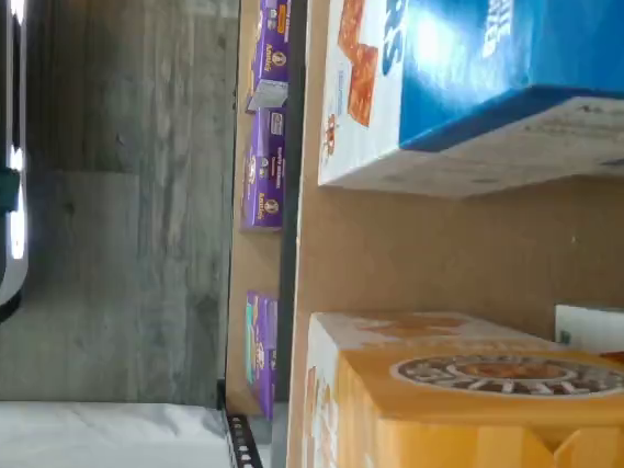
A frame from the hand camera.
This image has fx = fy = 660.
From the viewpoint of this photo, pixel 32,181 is 1.00 metres away.
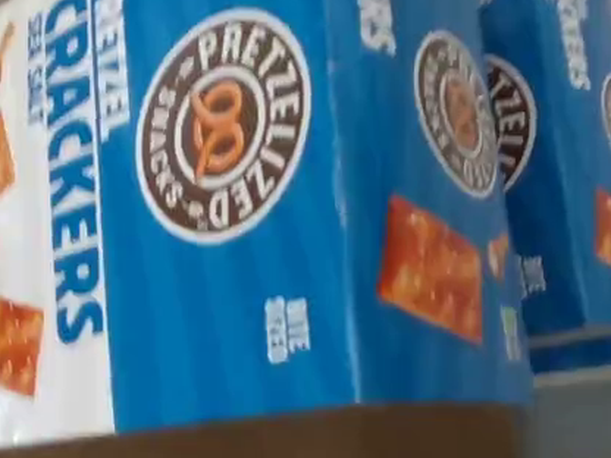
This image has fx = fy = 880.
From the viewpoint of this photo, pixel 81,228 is 0.24 metres away.
